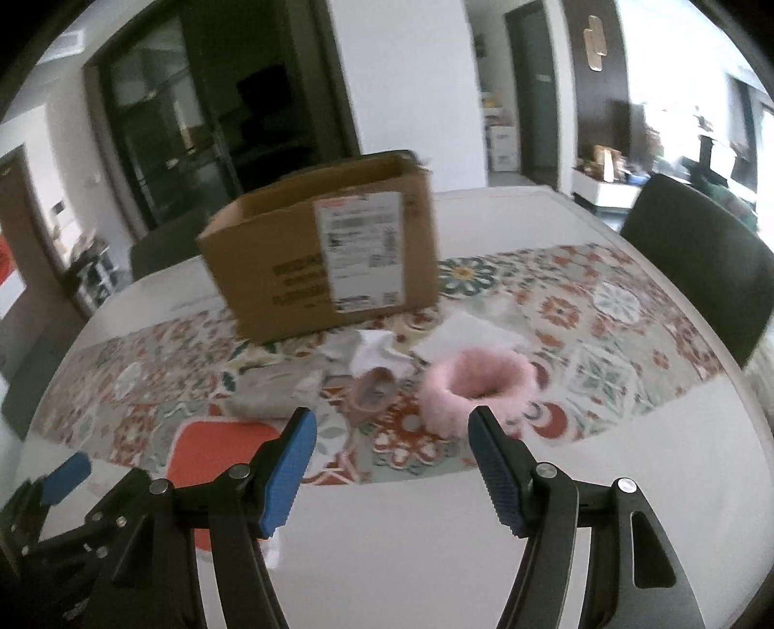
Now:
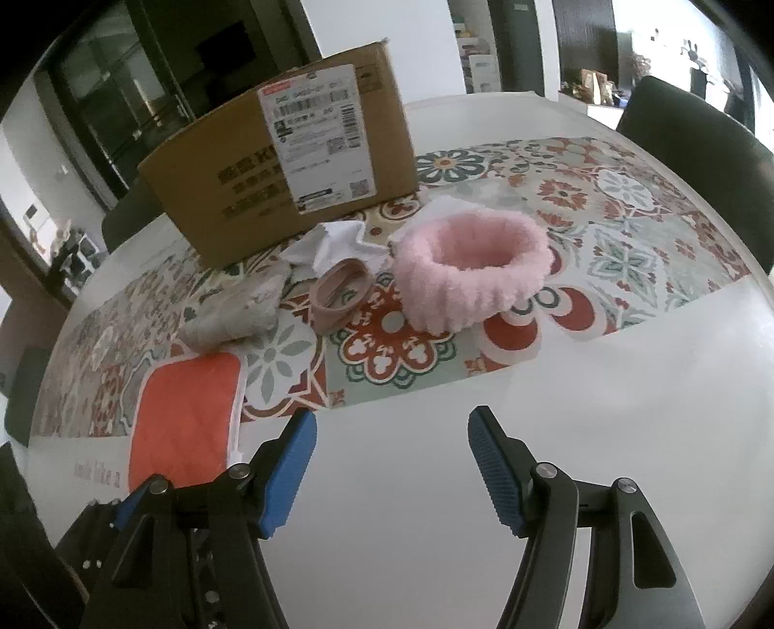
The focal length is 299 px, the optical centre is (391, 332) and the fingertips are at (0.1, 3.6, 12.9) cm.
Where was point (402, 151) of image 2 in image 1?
[429, 271]
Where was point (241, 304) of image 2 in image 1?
[289, 392]
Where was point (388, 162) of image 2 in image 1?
[417, 280]
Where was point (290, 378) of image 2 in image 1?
[326, 456]
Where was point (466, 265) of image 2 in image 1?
[472, 388]
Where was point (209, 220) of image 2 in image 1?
[257, 301]
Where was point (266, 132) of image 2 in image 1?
[319, 240]
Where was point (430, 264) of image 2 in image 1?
[446, 394]
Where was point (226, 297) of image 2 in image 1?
[267, 375]
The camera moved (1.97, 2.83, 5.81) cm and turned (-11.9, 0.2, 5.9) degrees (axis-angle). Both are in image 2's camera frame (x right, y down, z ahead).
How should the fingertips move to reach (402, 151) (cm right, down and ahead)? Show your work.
In image 1: (429, 271)
Lens distortion: too large to triangulate
Depth ≈ 22.5 cm
Right of the camera ≈ 0.9 cm
Down from the camera ≈ -15.7 cm
Offset = (right, down, depth) − fingertips = (0.9, -15.7, 22.5) − (0.1, 3.6, 12.9) = (0.8, -19.3, 9.6) cm
If I closed now, would that point be between the fingertips? no
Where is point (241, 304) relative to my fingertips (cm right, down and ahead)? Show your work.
In image 1: (289, 392)
Lens distortion: too large to triangulate
Depth ≈ 18.5 cm
Right of the camera ≈ -10.3 cm
Down from the camera ≈ -2.0 cm
Offset = (right, down, depth) − fingertips = (-10.3, -2.0, 18.5) − (0.1, 3.6, 12.9) = (-10.4, -5.6, 5.6) cm
If I closed now, would that point be between the fingertips? no
